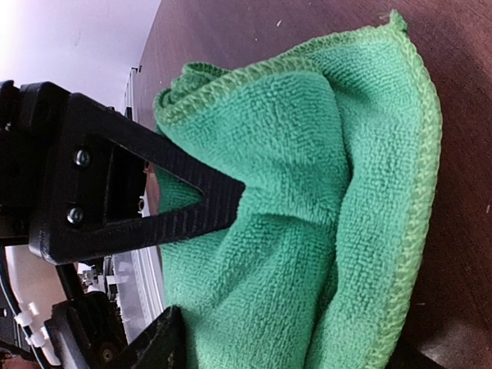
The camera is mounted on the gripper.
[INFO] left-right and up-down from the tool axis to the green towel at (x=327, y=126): Right 0.7 inches and up 2.7 inches.
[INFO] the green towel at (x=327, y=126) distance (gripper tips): 2.8 inches.
